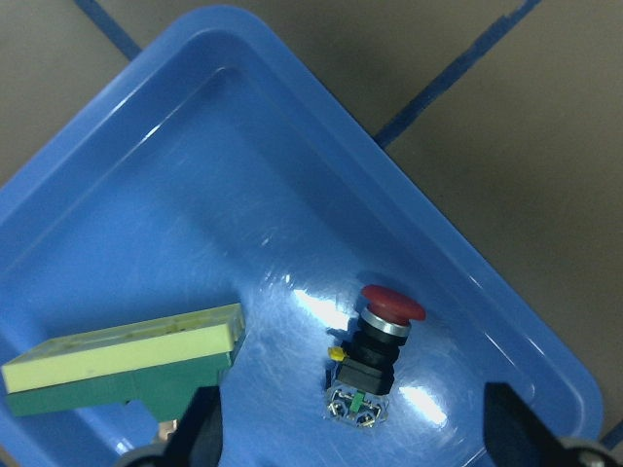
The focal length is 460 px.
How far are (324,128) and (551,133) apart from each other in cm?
13.8

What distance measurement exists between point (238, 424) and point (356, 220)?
14.5 cm

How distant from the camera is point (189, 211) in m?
0.27

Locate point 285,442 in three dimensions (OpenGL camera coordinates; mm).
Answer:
(-21, -129, -281)

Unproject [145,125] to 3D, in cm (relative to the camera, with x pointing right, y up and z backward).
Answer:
(-9.8, 6.1, -25.6)

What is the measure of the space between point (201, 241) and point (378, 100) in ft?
0.44

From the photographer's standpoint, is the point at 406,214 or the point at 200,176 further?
the point at 200,176

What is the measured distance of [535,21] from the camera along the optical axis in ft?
0.86

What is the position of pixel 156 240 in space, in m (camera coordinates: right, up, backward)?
(-0.098, -0.005, -0.272)

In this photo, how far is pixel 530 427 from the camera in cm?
11.8

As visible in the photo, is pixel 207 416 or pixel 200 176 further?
pixel 200 176

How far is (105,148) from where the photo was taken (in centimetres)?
24.6

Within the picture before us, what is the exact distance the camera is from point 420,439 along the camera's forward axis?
0.921 feet

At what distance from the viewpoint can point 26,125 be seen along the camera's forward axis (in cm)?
27.3

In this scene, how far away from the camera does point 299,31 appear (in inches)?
10.53

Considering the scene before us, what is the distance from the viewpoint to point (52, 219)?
26.0 centimetres

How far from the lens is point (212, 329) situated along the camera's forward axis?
0.751 feet

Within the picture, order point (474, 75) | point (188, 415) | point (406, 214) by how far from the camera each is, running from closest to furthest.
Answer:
point (188, 415) < point (406, 214) < point (474, 75)

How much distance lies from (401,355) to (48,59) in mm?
276

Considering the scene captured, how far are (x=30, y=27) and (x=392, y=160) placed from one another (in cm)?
22.9

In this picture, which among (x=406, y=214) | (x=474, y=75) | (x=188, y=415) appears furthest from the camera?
(x=474, y=75)

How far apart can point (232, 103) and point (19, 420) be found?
8.16 inches
